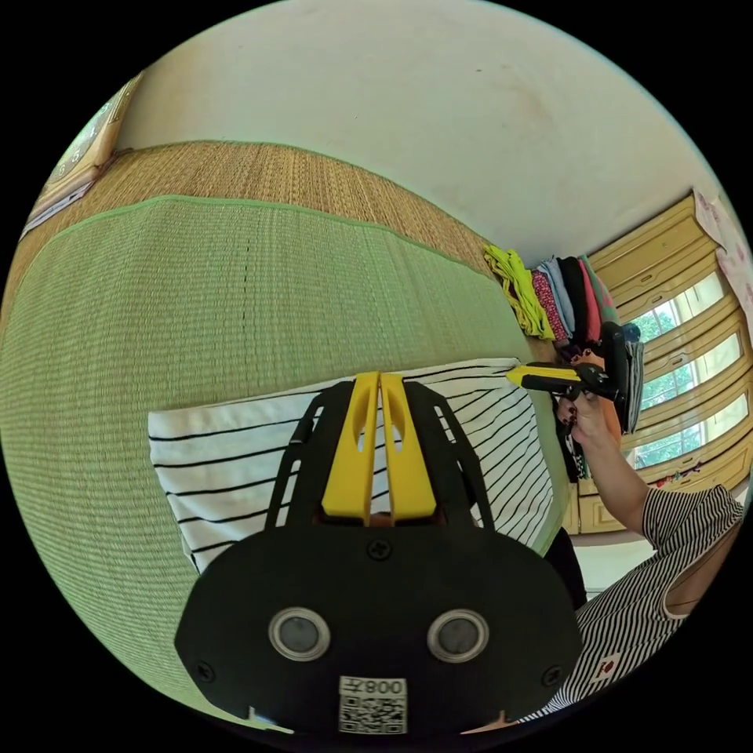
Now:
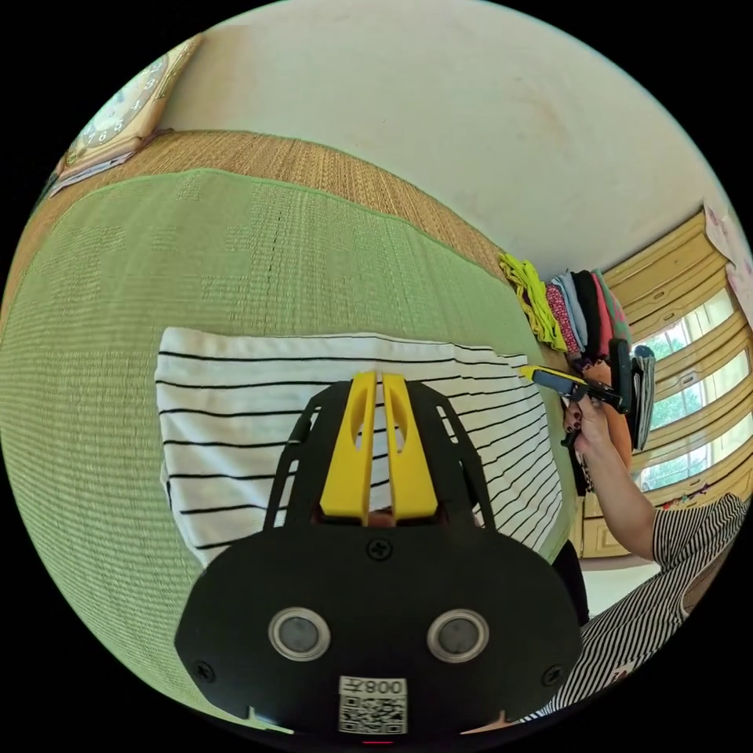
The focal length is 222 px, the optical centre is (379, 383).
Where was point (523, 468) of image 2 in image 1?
[515, 472]
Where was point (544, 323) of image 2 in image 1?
[532, 316]
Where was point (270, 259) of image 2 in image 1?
[242, 303]
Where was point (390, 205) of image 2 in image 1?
[368, 210]
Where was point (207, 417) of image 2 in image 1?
[209, 495]
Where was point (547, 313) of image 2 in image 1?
[534, 304]
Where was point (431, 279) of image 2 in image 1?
[415, 293]
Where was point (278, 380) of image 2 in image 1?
[270, 445]
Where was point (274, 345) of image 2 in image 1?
[259, 409]
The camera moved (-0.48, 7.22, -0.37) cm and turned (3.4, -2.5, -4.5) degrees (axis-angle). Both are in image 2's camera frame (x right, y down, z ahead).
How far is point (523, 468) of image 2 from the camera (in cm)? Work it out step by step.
Same point in image 1: (515, 472)
Lens distortion: too large to triangulate
Depth by eye ~ 39.4 cm
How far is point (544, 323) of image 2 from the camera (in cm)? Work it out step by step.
Same point in image 1: (532, 316)
Lens distortion: too large to triangulate
Depth by eye ~ 71.4 cm
